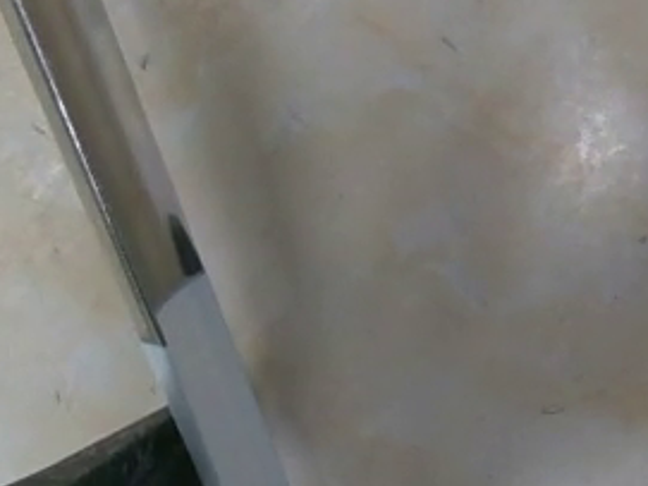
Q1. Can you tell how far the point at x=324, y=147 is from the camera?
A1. 0.14 meters

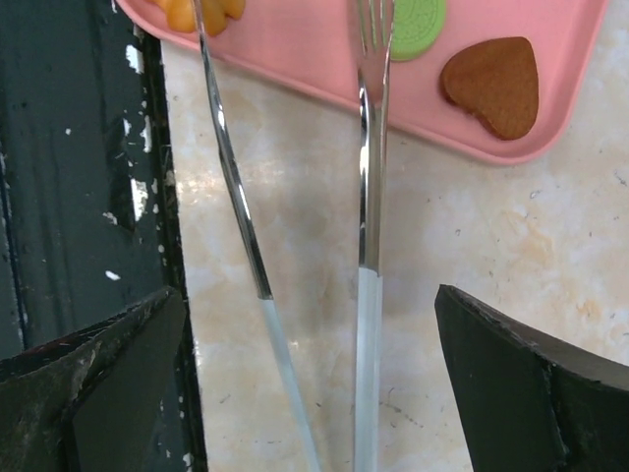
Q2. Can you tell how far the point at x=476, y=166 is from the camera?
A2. 0.21 meters

